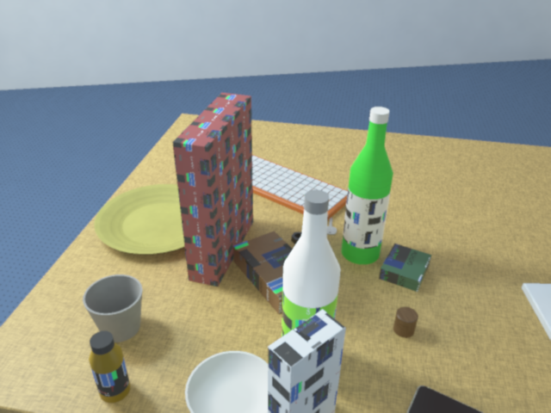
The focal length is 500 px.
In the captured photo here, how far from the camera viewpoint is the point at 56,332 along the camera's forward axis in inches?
31.86

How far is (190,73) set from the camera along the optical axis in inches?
155.29

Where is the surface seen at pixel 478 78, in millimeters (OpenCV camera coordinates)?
(1655, -1044, 4059)

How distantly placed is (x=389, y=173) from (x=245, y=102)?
28.1cm

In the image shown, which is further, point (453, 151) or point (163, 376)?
point (453, 151)

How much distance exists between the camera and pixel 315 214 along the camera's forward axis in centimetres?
59.9

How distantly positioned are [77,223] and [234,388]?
1.863 metres

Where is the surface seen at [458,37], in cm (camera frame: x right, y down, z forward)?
(155.3, -143.6, 422.2)

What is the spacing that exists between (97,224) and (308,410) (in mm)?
606

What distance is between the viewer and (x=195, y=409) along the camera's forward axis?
2.221 feet

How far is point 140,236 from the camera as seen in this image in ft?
3.334

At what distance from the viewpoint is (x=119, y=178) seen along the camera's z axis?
2695 mm

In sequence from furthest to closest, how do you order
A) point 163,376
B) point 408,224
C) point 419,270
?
point 408,224 > point 419,270 > point 163,376

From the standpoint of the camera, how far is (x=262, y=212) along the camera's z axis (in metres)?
1.100

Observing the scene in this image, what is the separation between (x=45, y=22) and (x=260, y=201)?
316.8 centimetres

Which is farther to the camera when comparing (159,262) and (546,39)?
(546,39)

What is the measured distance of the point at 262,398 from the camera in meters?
0.704
